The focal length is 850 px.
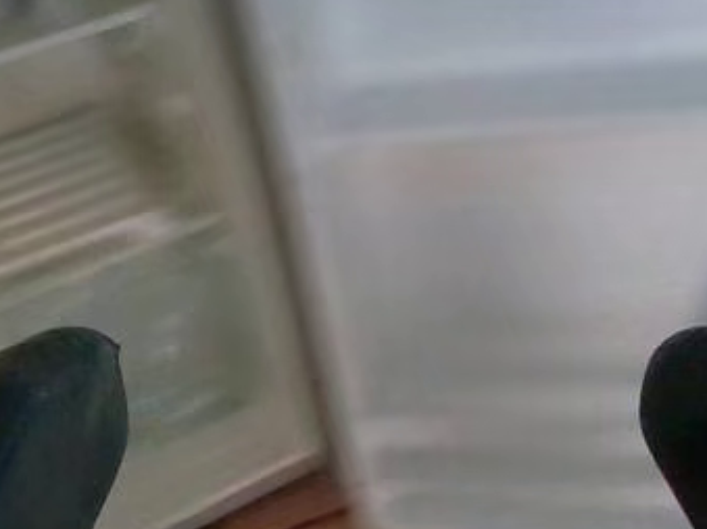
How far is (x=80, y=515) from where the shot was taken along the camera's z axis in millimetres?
85

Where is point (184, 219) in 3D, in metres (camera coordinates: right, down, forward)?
(-0.140, -0.037, 0.701)

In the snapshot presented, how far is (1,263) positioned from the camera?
0.657 metres

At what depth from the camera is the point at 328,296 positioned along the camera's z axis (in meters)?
0.515

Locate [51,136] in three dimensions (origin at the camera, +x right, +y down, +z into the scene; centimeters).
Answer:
(-28.9, -12.2, 80.9)

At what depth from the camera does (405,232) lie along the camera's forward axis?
0.580m

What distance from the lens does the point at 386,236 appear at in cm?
58.2

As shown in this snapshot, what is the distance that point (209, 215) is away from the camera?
0.708 meters

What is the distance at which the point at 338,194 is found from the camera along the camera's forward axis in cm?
49.4

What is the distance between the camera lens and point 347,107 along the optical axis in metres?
0.478

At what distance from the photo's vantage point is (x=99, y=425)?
0.297 ft

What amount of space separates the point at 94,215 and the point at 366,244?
0.263 metres

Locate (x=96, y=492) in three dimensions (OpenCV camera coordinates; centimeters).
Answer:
(-2.9, 2.5, 9.2)
